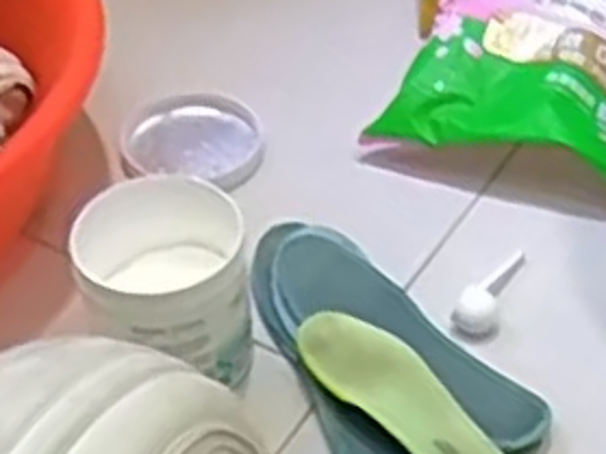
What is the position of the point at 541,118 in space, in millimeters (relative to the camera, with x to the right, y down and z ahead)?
(206, -94, 1072)

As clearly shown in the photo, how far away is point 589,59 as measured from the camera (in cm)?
112.0

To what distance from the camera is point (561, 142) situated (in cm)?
105.3

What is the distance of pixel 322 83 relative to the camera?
122.2cm

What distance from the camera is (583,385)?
0.939m

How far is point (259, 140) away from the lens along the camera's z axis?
1.190 meters

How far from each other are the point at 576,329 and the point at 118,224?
1.184 ft

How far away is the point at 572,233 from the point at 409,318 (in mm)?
176

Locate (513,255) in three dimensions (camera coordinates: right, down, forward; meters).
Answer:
(0.176, 0.024, 1.045)

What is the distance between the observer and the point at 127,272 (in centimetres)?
98.8

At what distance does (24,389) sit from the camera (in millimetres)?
325

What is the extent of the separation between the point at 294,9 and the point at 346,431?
536 millimetres

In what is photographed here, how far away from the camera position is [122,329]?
0.884m

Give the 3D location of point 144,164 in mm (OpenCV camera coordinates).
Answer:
(-136, -57, 1159)

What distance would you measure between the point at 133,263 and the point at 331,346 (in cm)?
16.2

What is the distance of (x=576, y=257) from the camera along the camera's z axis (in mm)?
1034
